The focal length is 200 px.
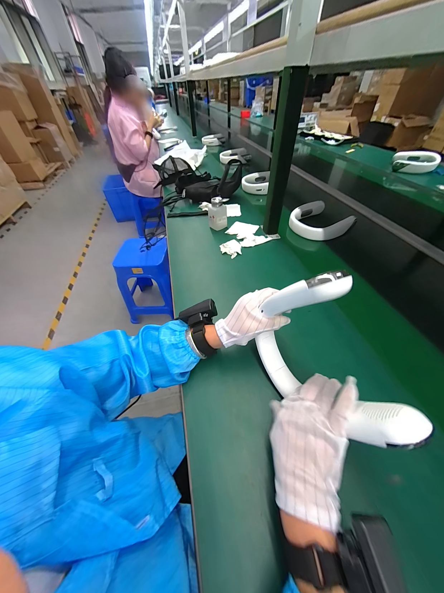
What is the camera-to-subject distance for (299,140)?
191.9cm

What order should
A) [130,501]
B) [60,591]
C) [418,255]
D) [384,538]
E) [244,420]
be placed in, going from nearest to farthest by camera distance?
1. [60,591]
2. [384,538]
3. [130,501]
4. [244,420]
5. [418,255]

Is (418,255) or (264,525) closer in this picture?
(264,525)

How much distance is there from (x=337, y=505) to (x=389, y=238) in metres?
1.382

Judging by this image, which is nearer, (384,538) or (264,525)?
(384,538)

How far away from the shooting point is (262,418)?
0.326m

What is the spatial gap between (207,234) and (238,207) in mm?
277

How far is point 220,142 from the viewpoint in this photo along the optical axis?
1.814m

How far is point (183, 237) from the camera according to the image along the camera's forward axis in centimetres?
70.8

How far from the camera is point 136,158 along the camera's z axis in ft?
5.445

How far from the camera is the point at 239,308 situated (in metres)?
0.335

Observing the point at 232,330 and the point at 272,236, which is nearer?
the point at 232,330

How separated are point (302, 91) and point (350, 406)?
2.109 feet

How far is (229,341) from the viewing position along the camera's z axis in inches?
13.07

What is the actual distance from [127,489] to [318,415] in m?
0.245

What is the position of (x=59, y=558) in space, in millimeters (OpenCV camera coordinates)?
(-124, 200, 153)

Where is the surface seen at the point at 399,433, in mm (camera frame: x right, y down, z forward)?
(172, 133, 194)

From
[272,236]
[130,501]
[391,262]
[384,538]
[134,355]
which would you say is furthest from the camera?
[391,262]

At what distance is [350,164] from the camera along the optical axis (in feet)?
4.540

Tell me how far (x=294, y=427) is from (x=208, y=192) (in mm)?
888

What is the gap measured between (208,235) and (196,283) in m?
0.205

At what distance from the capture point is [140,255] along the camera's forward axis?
45.44 inches

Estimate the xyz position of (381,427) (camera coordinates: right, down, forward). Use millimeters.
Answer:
(163, 134, 204)
